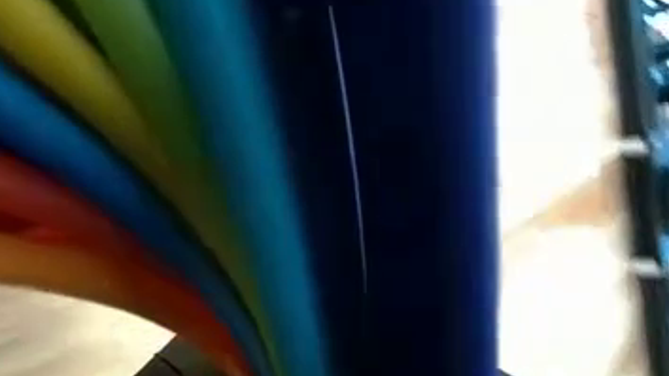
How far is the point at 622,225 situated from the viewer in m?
0.561

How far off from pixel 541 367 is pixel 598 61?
0.919 ft

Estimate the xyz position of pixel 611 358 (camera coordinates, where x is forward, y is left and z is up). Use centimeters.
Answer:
(49.6, -20.5, -12.9)

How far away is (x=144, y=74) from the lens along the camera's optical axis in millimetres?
66

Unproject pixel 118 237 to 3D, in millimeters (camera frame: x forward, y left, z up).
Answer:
(77, 29, -6)

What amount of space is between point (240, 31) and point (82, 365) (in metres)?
0.082

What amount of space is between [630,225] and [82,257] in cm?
58.1

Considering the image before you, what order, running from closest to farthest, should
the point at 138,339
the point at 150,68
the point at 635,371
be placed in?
the point at 150,68, the point at 138,339, the point at 635,371

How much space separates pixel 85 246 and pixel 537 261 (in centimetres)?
32.2

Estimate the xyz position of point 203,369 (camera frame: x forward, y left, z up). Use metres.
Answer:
(0.070, 0.015, -0.021)

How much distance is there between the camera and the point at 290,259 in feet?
0.227

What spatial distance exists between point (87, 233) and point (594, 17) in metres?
0.532

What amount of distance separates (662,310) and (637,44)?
0.803 feet

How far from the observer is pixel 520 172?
0.352 meters

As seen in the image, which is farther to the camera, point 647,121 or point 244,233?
point 647,121

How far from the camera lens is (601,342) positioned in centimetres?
47.2

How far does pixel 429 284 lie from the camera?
0.227 feet

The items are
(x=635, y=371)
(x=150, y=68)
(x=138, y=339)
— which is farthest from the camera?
(x=635, y=371)

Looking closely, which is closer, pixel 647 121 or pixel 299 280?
pixel 299 280

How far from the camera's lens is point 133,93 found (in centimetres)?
6.7

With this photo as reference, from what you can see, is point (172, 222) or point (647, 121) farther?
point (647, 121)

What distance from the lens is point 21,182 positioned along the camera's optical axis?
74 millimetres

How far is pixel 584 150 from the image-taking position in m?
0.472
